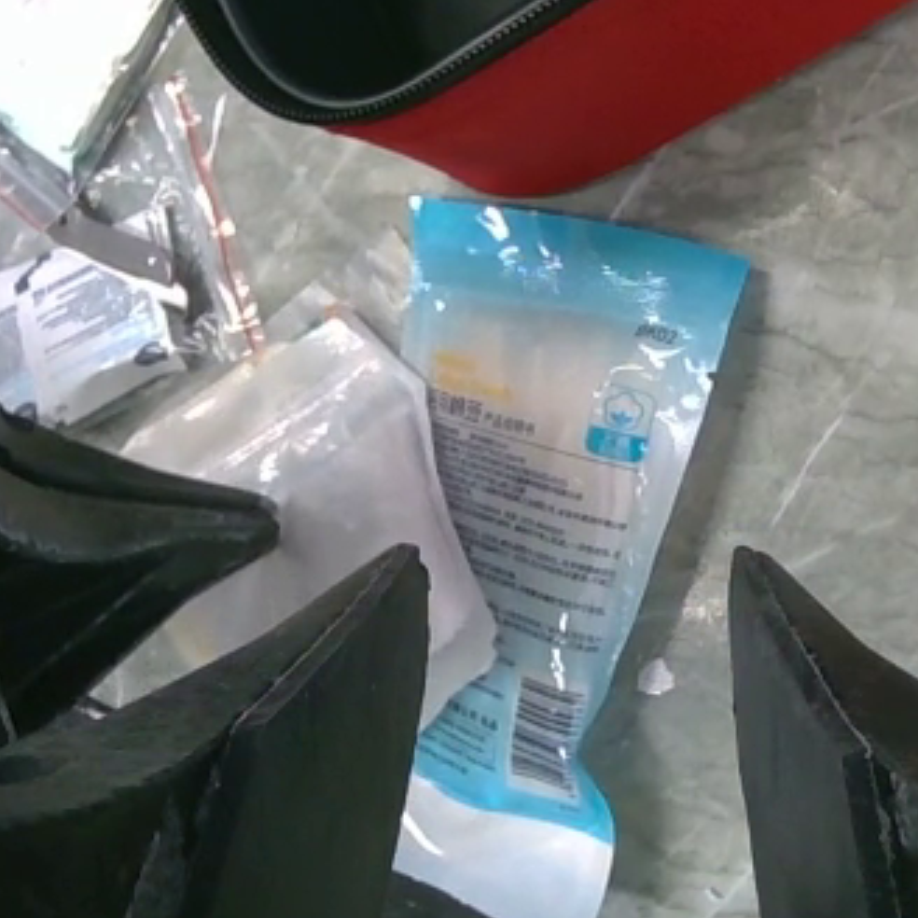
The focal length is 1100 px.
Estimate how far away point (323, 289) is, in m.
0.308
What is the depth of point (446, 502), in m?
0.285
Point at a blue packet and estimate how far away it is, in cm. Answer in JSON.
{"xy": [566, 340], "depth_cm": 27.5}
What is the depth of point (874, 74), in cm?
25.5
